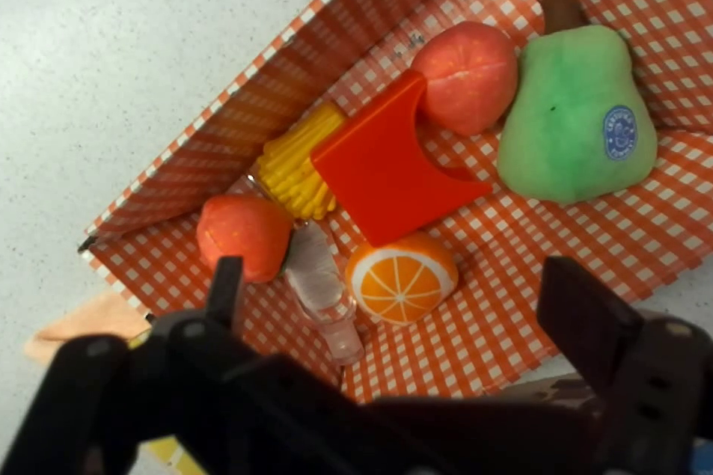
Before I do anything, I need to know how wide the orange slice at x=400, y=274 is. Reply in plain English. Just about 58 mm.
